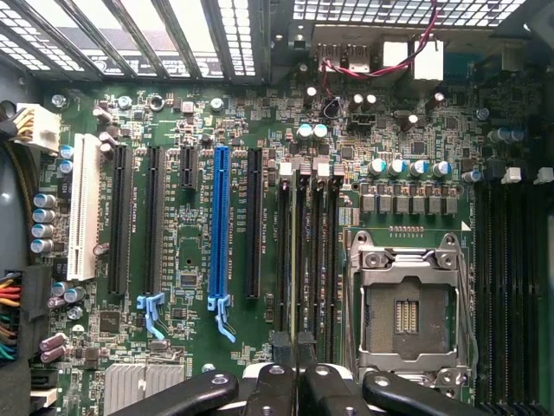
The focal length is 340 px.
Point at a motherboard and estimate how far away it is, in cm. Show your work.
Position in the image: (223, 218)
Endpoints: (34, 251), (488, 236)
Apparent size = √((488 - 34)² + (251 - 236)²) = 454 px
Actual size ≈ 27.9 cm
Depth = focal length × actual size / apparent size = 340 × 27.9 / 454 = 20.9 cm
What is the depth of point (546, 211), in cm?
21.6
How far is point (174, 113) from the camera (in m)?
0.217
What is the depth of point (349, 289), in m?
0.209
